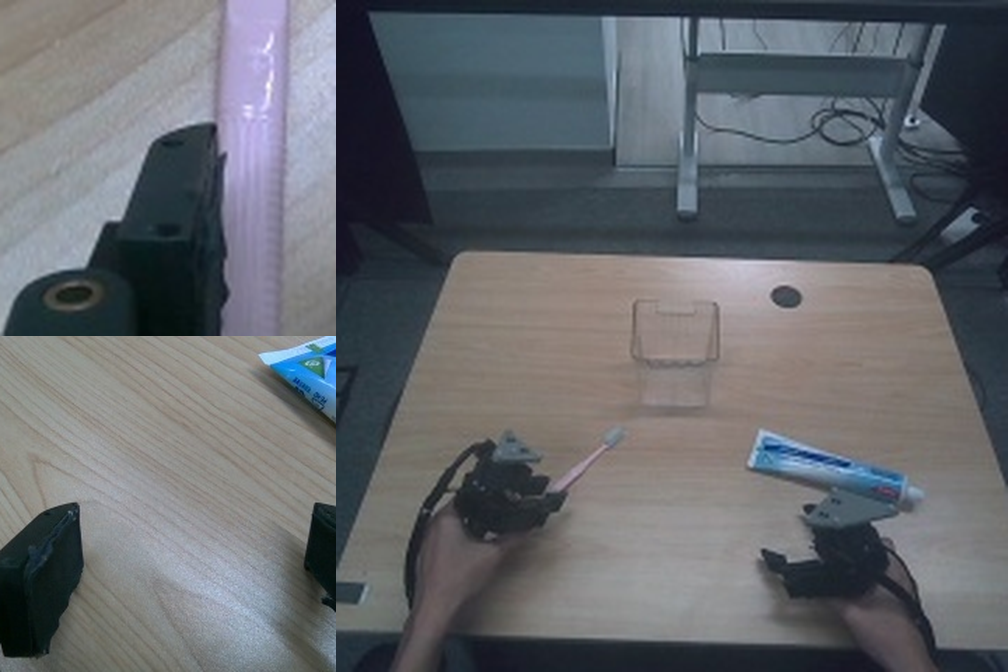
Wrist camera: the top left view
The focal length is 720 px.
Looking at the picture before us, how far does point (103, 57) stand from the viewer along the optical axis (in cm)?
14.0

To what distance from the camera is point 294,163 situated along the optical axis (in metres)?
0.13

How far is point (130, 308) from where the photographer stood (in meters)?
0.07

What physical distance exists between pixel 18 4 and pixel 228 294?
69 mm

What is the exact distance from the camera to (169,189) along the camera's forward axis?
8.8cm

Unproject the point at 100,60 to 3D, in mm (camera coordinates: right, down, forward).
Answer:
(-12, -20, 139)

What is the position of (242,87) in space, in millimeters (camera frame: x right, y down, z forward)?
(15, -15, 136)

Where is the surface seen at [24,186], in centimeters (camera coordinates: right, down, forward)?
(-2.5, 0.3, 13.2)

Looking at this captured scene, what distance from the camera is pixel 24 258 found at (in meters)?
0.13

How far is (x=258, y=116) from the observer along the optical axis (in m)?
0.13

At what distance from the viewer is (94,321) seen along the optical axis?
71 mm

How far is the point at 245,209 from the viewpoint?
12.8 centimetres

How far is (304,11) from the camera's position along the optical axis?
0.465 ft
